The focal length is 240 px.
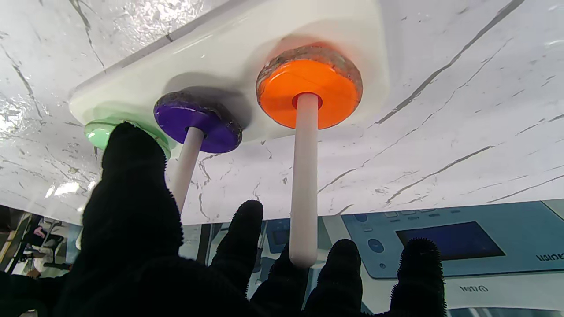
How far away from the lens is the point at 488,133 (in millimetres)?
156

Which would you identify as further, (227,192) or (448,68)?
(227,192)

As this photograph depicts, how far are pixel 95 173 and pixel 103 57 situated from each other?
8.93 inches

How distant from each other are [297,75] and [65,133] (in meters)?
0.244

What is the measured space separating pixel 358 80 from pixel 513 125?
0.119 m

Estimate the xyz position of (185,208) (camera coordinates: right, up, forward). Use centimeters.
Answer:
(-14.6, -7.0, 39.9)

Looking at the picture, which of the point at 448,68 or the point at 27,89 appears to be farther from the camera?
the point at 27,89

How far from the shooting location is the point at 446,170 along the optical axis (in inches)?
7.88

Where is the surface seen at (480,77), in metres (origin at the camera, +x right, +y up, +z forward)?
(0.106, 0.045, 0.121)

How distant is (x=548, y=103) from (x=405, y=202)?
6.20 inches

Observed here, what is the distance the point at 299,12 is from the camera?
0.095m

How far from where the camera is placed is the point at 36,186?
0.396 m

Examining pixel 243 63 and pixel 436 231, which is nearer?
pixel 243 63

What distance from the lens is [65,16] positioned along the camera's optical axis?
121 mm

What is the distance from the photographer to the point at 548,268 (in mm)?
332

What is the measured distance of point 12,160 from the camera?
308 mm

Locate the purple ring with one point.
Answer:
[198, 123]

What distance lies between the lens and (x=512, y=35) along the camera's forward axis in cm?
10.2
